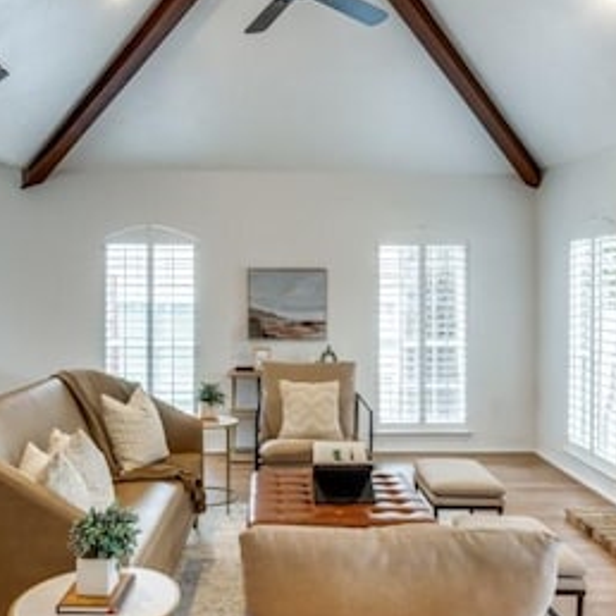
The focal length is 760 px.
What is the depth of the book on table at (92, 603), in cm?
237.7
